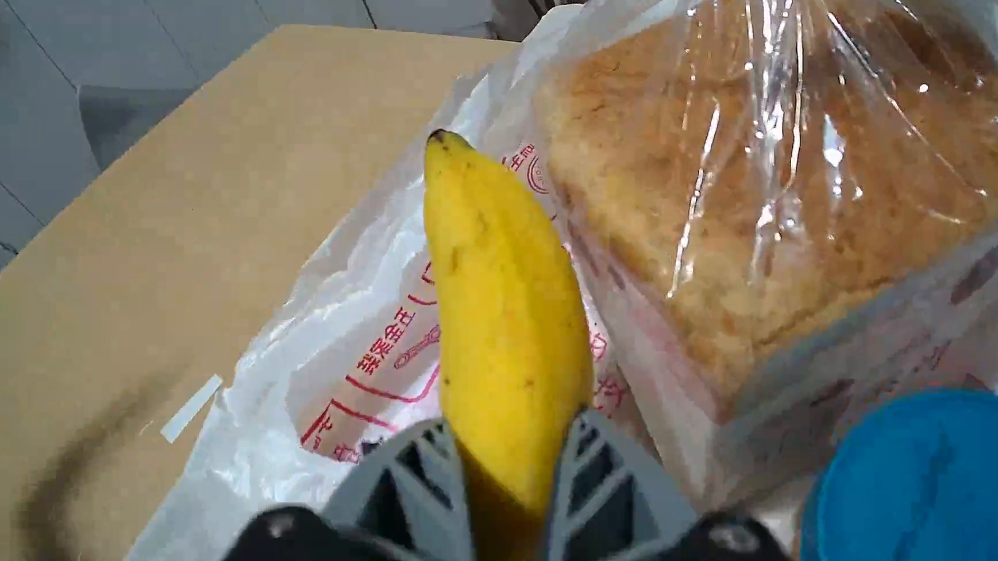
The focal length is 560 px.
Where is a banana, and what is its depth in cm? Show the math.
Location: (512, 320)
Opposite edges: (441, 402), (592, 389)
Span in pixels = √((592 − 441)² + (402 − 389)²) = 152 px
Physical span ≈ 3.2 cm
Depth = focal length × physical span ÷ span in pixels = 560 × 3.2 ÷ 152 = 11.8 cm
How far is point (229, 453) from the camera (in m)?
0.21
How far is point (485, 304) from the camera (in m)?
0.12
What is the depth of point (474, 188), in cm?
12.7
